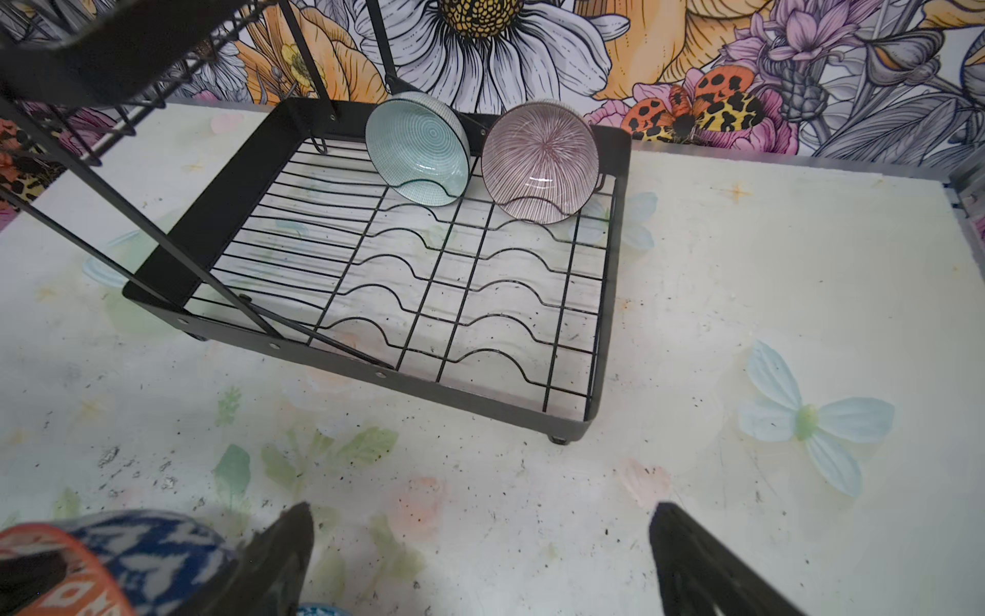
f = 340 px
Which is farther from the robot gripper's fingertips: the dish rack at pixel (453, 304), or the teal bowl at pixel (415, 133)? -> the teal bowl
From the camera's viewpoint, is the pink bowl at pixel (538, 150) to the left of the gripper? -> no
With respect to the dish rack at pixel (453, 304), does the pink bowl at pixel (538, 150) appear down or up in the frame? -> up
